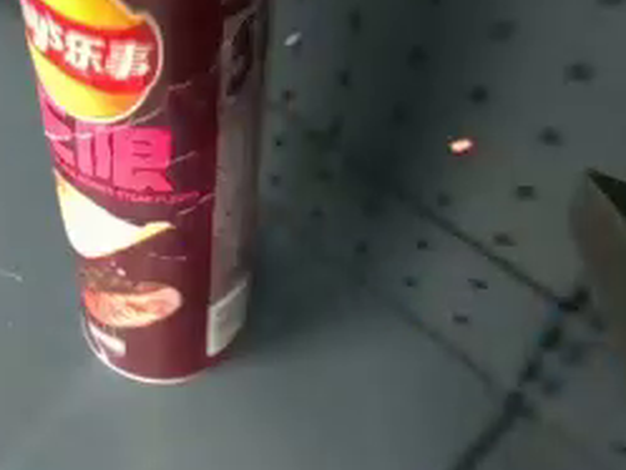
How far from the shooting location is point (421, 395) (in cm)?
34.7

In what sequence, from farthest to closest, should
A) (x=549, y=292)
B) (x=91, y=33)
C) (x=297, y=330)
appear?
(x=297, y=330) > (x=549, y=292) > (x=91, y=33)

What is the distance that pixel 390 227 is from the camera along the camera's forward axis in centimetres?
33.4

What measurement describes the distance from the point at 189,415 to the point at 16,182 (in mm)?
152

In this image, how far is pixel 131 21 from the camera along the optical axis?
18.6cm

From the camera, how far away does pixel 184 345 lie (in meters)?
0.303

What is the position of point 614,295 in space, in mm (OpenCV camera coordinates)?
(39, 8, 115)

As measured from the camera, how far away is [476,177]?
0.949 feet

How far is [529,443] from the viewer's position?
342 millimetres

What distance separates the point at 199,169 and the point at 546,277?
0.131 metres

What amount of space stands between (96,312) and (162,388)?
0.051 m

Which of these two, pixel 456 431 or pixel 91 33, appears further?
pixel 456 431

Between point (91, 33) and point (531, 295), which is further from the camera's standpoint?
point (531, 295)

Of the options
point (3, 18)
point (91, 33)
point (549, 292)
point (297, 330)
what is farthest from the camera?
point (3, 18)

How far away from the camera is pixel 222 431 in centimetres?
32.4

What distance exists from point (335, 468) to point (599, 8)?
0.620 ft

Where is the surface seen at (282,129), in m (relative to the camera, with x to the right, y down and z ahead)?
(-0.014, -0.044, 0.344)

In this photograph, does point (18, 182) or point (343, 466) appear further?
point (18, 182)

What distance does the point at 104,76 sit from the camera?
0.655 feet

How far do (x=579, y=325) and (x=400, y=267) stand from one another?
0.252ft

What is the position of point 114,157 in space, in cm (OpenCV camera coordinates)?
(-5.5, -2.2, 22.2)

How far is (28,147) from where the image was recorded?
0.406 metres

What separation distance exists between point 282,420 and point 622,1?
19.5 centimetres
